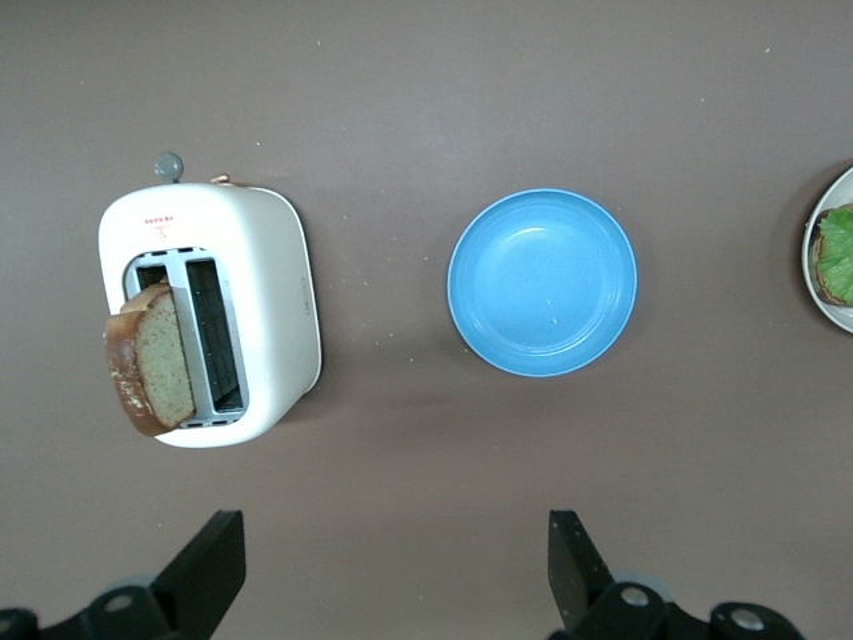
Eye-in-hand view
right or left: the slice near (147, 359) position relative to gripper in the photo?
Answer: Left.
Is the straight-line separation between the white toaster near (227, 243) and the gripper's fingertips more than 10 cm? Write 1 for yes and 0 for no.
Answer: 1
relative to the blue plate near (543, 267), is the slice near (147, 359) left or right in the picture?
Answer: Left.
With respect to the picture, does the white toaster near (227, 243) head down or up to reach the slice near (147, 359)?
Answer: Down.
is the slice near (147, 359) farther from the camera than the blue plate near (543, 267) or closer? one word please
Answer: Closer.
